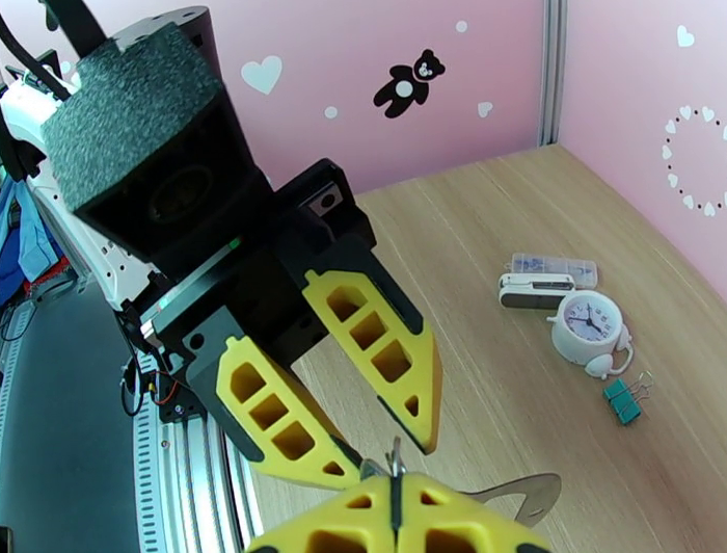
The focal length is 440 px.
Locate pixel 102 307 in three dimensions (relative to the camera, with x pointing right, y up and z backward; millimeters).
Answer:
(-464, -53, -664)

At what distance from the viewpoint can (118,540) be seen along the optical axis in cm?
37.7

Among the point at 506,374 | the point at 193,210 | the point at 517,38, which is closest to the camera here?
the point at 193,210

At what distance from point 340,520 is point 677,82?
2.325ft

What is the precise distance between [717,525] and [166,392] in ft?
2.27

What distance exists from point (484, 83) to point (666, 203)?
1.346 feet

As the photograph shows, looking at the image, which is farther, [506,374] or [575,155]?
[575,155]

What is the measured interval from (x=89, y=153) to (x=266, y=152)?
71.4 cm

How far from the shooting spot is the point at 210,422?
490 mm

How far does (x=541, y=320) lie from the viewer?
1.729 ft

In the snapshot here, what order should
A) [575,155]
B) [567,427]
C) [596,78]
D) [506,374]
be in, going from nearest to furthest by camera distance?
[567,427]
[506,374]
[596,78]
[575,155]

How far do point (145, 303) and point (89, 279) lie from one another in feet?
1.31

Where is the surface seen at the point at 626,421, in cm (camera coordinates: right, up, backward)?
(28.9, -16.2, -39.7)

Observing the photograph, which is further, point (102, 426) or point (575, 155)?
point (575, 155)

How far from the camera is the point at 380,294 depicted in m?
0.14

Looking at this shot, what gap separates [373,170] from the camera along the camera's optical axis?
0.83m

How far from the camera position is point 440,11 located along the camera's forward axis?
0.65 metres

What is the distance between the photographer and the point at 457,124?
31.86 inches

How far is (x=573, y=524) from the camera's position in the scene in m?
0.34

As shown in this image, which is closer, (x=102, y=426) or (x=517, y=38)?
(x=102, y=426)

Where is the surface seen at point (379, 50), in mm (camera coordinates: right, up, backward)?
(22, 387, -678)

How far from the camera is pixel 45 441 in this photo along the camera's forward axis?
0.48 m

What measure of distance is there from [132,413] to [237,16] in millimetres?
601
